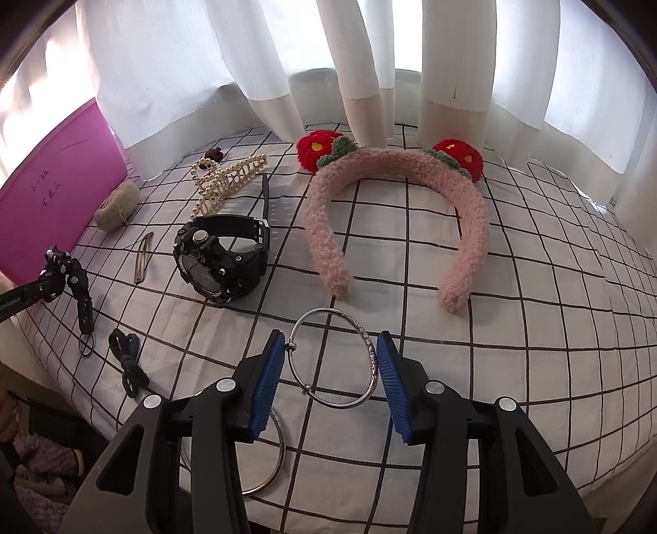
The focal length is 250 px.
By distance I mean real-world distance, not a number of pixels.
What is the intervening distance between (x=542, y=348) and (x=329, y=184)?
21.2cm

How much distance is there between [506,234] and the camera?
0.609ft

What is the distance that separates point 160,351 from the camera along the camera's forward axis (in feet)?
0.50

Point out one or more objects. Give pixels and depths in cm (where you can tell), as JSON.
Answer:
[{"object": "pink fuzzy headband", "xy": [390, 162], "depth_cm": 21.3}, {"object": "black grid", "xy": [534, 287], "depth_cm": 15.4}, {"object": "black watch", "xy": [217, 263], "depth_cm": 13.9}, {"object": "thin silver bangle", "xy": [332, 357]}, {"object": "pink box", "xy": [53, 201]}]

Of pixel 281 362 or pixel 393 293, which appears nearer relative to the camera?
pixel 281 362

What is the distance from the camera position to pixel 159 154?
28.9cm

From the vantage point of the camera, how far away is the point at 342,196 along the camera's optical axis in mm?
223

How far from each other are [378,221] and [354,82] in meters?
0.15

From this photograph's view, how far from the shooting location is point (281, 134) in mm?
286

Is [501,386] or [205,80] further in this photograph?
[205,80]

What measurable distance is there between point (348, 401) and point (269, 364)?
0.06 metres

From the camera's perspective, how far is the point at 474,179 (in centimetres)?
20.5

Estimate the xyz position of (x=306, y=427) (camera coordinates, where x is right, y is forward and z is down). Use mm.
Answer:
(-13, 124, 83)

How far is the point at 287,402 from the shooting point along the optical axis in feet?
0.44

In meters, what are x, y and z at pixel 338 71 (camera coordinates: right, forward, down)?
(0.009, 0.190, -0.210)

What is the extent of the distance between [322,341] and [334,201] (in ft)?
0.42

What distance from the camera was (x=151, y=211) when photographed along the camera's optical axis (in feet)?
0.83

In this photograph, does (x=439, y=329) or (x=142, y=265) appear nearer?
(x=439, y=329)
